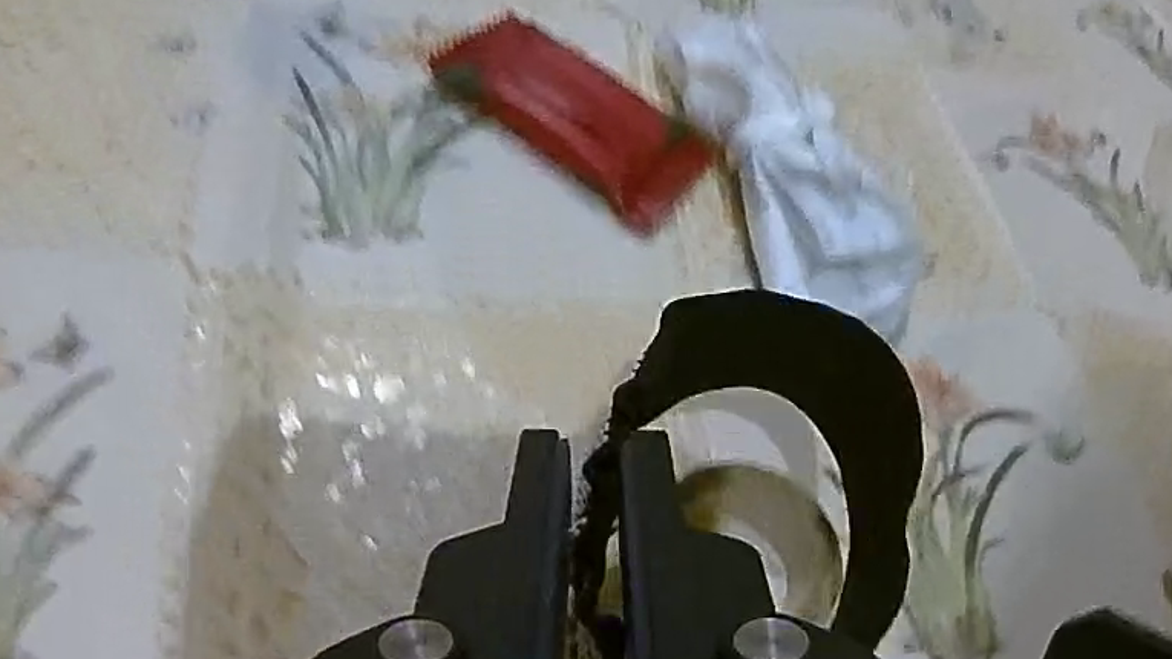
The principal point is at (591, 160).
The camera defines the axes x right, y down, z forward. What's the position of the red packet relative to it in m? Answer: 0.008, -0.015, 0.230
